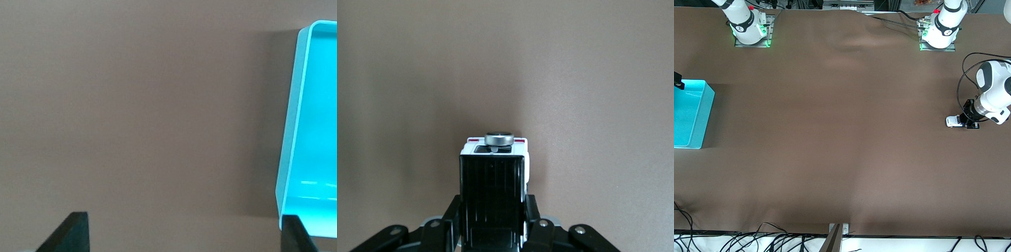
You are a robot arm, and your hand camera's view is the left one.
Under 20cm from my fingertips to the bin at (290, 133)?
No.
